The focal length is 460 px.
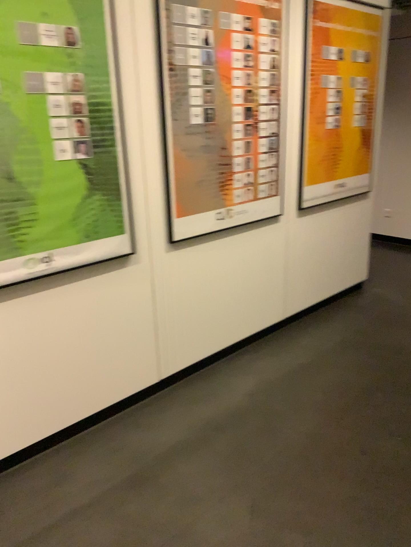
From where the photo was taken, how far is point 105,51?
74.3 inches

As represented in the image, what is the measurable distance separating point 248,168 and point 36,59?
4.28ft

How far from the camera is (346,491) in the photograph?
1.84 metres

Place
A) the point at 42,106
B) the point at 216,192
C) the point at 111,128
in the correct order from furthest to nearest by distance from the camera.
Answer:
the point at 216,192 > the point at 111,128 > the point at 42,106

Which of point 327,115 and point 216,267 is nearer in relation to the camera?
point 216,267

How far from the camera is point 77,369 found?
7.06ft

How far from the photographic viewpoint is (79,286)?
2062 mm

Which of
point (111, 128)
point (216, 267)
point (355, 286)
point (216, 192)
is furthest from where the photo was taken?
point (355, 286)

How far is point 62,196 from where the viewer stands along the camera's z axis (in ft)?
6.19

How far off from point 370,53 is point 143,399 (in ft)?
9.34

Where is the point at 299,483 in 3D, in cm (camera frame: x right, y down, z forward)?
(39, 89, 189)

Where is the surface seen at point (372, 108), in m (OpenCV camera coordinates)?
(1.27, -1.20, 3.46)

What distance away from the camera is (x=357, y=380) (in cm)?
259

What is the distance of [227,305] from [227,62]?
4.50ft

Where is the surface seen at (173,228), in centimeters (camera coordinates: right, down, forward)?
(-16, -20, 237)

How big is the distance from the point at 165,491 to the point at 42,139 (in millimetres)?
1494

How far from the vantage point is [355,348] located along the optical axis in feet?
9.71

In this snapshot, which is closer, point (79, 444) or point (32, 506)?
point (32, 506)

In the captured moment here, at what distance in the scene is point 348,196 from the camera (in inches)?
139

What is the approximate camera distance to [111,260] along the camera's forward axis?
2.15m

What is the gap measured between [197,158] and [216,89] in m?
0.36

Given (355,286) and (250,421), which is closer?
(250,421)

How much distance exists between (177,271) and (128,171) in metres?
0.63
